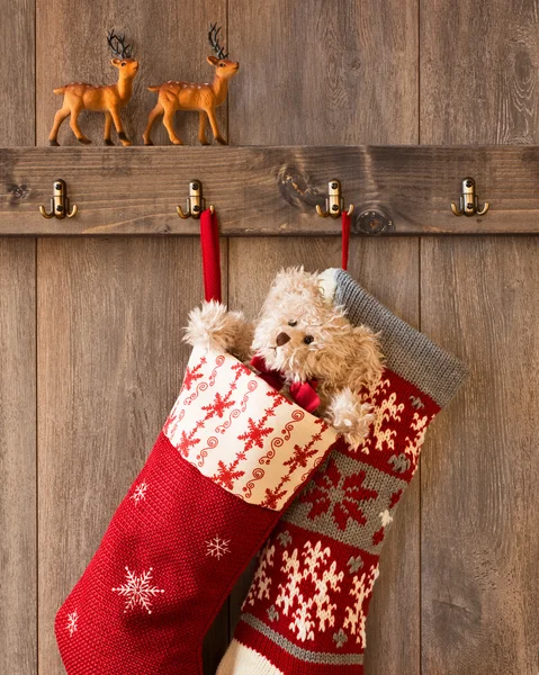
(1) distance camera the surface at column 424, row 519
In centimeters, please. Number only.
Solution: 110
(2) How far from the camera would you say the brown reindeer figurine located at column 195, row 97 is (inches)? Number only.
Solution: 41
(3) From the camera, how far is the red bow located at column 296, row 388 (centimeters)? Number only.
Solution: 96
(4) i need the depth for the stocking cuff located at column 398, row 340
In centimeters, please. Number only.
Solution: 100
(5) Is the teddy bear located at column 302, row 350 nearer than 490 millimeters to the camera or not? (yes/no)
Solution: No
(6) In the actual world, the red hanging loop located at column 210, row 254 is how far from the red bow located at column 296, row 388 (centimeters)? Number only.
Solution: 18
